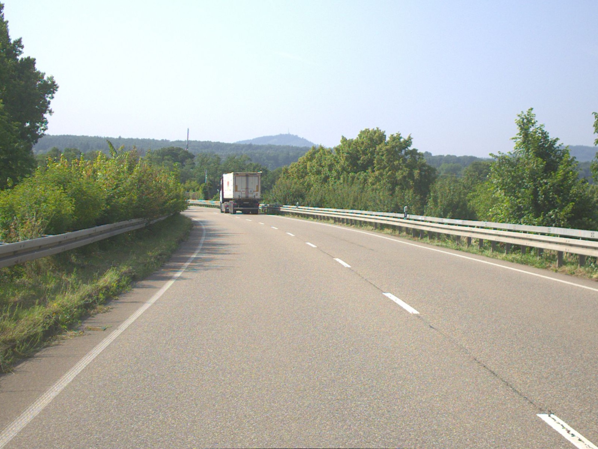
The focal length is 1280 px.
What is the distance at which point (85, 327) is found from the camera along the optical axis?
48.3 feet

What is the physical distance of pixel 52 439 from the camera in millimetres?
8238

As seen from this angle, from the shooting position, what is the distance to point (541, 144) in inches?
1759

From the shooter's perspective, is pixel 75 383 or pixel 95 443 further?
pixel 75 383

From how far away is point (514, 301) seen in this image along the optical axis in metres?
19.0

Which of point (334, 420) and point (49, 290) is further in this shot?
point (49, 290)

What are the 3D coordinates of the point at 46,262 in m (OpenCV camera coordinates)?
(-3.82, 0.56, 19.40)

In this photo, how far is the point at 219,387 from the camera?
34.2 ft

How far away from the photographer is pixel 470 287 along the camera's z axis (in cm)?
2210

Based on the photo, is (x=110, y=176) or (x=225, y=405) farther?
(x=110, y=176)

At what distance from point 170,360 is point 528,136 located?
3529 cm

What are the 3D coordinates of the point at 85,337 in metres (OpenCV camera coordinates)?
(-2.33, 1.22, 13.98)

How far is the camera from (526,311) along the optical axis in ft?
57.3

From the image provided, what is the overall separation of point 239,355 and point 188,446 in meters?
4.48

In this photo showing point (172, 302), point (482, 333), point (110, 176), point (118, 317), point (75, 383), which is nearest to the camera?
point (75, 383)

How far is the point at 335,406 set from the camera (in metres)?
9.60

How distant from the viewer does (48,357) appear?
1233 cm

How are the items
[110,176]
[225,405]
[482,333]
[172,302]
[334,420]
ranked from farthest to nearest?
[110,176], [172,302], [482,333], [225,405], [334,420]

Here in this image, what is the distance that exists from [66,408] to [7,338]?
2.84 meters

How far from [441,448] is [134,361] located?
4.73 m

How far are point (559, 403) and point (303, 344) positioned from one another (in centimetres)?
422

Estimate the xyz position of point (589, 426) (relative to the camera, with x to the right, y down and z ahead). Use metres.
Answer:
(1.98, 1.37, 8.72)

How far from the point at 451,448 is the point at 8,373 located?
4662 millimetres
